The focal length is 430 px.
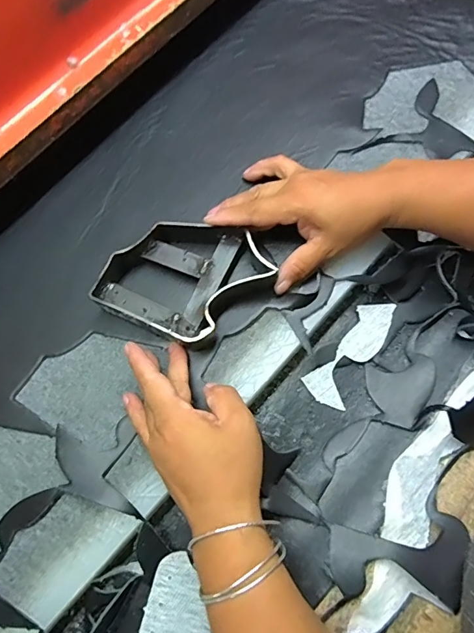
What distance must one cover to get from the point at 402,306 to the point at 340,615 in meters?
0.27

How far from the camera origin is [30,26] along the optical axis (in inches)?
13.31

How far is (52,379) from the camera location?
0.37m

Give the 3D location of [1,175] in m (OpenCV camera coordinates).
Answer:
(-0.199, -0.119, 0.374)

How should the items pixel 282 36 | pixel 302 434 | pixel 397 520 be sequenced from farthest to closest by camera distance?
pixel 282 36 > pixel 302 434 > pixel 397 520

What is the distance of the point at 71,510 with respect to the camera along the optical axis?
338mm

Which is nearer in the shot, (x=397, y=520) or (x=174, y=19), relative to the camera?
(x=397, y=520)

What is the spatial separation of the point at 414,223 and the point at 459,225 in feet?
0.11

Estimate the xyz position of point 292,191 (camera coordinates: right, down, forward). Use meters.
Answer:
(0.044, -0.099, 0.346)

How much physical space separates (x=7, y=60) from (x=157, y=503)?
0.36 meters

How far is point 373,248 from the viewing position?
39.8 centimetres

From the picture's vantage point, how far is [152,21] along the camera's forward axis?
1.293 feet

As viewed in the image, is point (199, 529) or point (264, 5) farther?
point (264, 5)

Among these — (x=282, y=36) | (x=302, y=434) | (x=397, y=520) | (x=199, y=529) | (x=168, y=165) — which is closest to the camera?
(x=199, y=529)

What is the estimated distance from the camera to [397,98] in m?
0.45

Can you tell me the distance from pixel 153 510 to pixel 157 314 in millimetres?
157

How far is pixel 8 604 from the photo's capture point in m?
0.31

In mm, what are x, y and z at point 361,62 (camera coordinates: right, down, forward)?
(132, -267, 462)

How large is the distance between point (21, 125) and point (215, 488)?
327 millimetres

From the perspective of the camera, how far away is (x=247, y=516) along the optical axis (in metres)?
0.27

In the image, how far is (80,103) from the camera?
38.6 cm

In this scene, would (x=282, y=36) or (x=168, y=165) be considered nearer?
(x=168, y=165)

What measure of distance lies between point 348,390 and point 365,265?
0.12 meters
